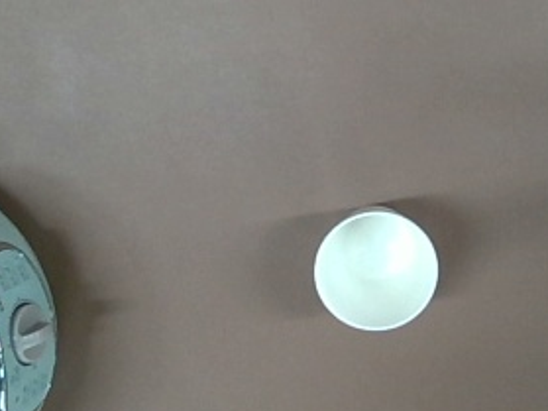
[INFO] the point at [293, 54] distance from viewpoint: 0.54 metres
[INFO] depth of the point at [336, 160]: 0.55 metres
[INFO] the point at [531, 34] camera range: 0.52 metres
